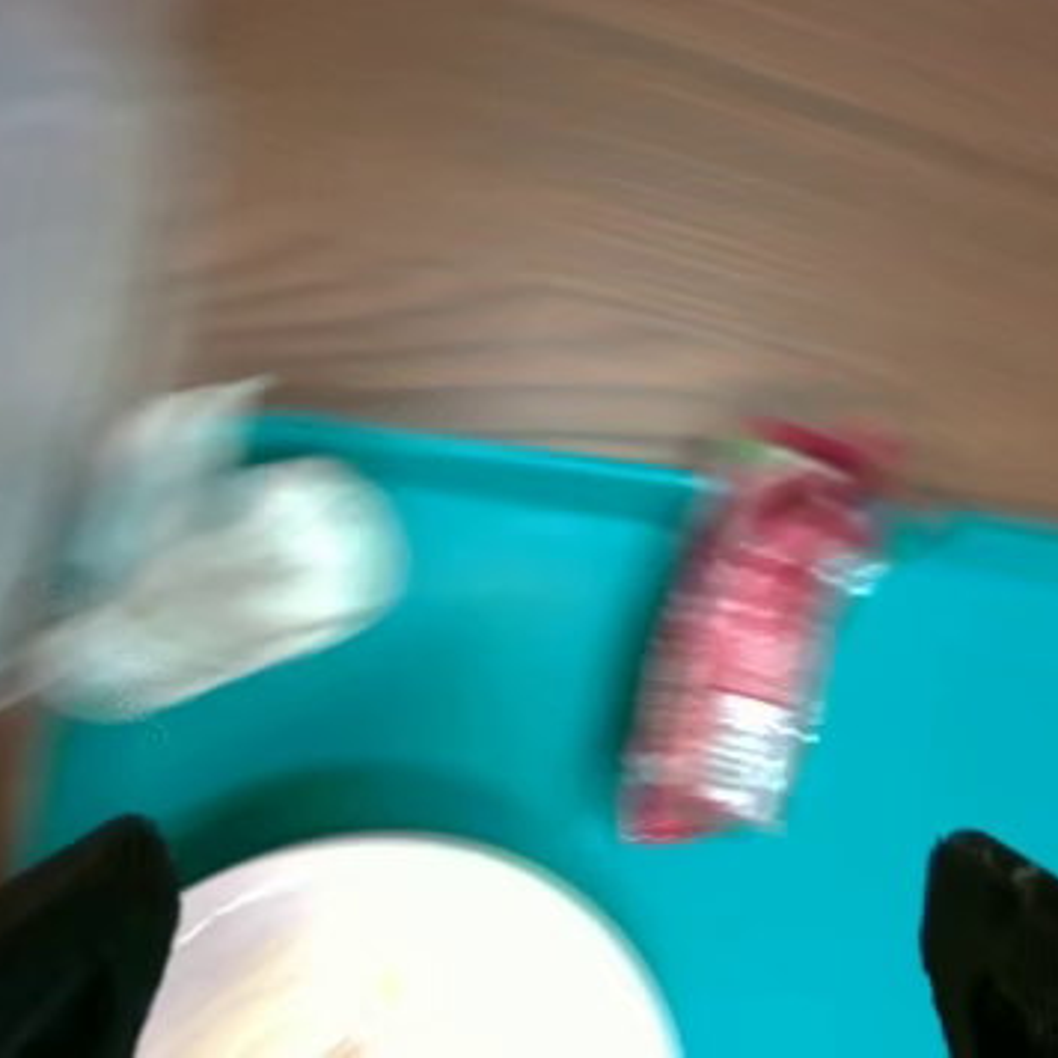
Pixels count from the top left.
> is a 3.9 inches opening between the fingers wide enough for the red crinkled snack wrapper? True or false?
true
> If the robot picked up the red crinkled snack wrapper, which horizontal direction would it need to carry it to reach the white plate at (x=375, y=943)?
left
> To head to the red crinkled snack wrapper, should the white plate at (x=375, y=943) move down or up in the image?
up
